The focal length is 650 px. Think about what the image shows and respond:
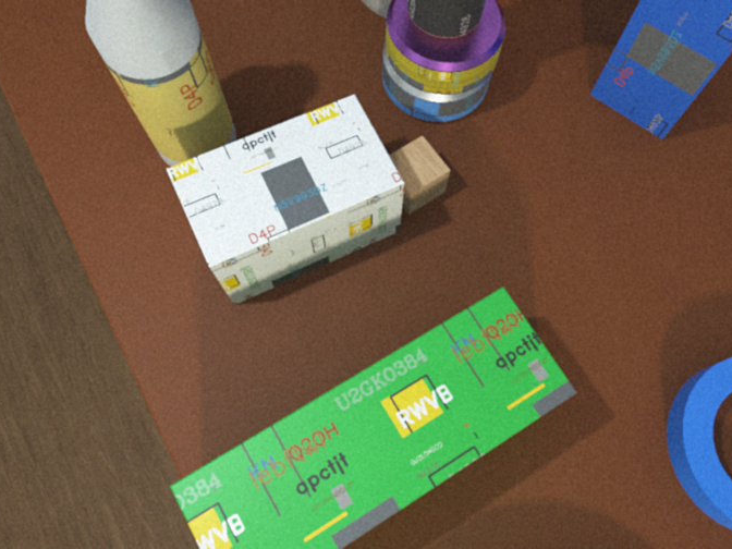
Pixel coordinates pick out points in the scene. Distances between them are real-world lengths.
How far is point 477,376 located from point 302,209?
14.4 cm

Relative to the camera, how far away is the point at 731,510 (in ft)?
1.276

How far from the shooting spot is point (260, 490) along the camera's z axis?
13.73 inches

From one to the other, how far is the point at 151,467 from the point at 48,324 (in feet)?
1.195

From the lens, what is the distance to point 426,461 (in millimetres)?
353

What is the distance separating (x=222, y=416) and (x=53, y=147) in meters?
0.243

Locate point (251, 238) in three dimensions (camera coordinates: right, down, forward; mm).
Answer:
(-68, -22, 394)

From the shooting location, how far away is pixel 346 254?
47.1 cm

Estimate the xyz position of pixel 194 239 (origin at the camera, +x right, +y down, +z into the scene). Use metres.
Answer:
(-0.123, -0.025, 0.477)

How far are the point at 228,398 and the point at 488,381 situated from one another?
0.581ft

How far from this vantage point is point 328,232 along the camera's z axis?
421mm

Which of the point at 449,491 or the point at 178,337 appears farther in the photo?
the point at 178,337

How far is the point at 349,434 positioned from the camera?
358 millimetres

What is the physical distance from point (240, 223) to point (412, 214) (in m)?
0.140

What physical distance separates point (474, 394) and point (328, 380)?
0.116m

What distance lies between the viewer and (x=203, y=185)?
0.405 meters

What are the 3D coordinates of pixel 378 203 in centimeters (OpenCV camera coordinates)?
(0.8, -4.5, 41.6)

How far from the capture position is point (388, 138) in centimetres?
50.5

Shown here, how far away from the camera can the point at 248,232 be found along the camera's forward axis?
0.395m
